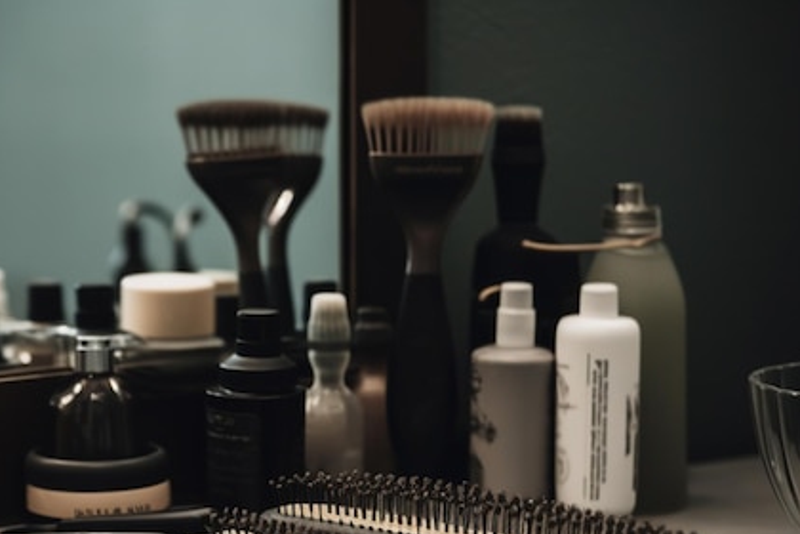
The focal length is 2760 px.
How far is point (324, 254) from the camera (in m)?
1.471
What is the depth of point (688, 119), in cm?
153.9
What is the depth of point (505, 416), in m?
1.340
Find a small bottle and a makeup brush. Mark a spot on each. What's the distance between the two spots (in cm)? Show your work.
Small bottle: at (656, 348), depth ≈ 137.2 cm
Makeup brush: at (423, 214), depth ≈ 137.0 cm
Offset in the image plane ≈ 13.3 cm
Depth offset = 137.2 − 137.0 = 0.2 cm
Distance = √(offset in the image plane² + depth offset²) = √(13.3² + 0.2²) = 13.3 cm
